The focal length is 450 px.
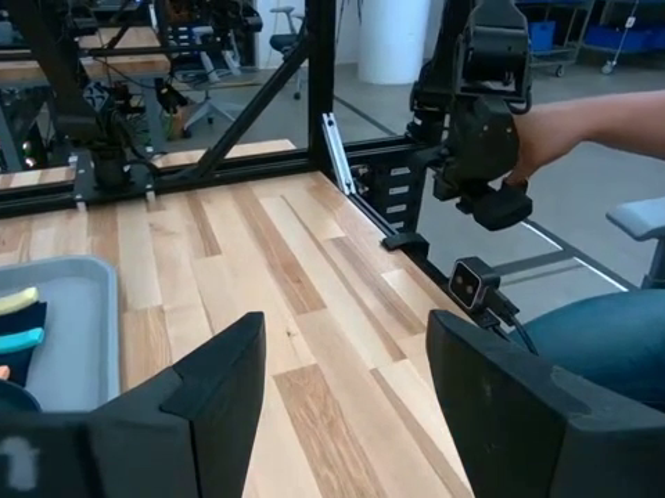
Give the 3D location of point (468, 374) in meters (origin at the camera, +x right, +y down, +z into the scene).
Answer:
(0.025, 0.023, 0.085)

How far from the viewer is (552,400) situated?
0.211 feet

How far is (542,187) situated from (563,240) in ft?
2.111

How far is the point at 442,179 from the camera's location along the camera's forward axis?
446mm

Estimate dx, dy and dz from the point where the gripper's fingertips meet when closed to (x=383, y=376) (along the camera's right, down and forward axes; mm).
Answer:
(44, 103, 324)

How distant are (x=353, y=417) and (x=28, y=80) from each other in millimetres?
1843

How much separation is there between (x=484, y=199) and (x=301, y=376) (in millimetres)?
243

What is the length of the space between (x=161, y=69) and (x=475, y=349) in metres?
1.982

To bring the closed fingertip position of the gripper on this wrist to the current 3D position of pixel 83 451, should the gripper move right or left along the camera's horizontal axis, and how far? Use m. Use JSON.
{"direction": "left", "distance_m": 0.024}

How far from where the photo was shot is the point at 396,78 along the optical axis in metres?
4.541

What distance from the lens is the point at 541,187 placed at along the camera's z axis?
112.32 inches

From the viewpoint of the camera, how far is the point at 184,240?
628 millimetres

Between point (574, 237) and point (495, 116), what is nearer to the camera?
point (495, 116)

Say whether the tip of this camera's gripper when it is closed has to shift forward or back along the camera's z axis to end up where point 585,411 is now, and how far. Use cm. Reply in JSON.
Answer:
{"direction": "back", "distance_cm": 4.8}

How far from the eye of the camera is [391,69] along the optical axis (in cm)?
448.8

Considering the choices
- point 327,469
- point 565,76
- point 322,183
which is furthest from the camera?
point 565,76

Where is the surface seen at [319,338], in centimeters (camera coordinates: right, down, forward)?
(-1.5, 9.5, 47.4)

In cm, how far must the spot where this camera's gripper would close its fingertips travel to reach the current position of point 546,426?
5.3

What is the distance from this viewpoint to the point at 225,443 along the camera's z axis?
71 millimetres

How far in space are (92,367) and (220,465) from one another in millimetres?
422

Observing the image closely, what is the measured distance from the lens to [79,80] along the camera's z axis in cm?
58.5

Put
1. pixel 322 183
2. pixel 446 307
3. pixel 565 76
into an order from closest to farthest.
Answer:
pixel 446 307
pixel 322 183
pixel 565 76

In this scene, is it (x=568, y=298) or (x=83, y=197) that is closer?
(x=83, y=197)

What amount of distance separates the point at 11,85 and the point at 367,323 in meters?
1.792

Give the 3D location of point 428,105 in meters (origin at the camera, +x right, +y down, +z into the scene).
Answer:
(0.184, -0.276, 0.875)

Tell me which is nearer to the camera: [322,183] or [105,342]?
[105,342]

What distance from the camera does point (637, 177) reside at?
3012 millimetres
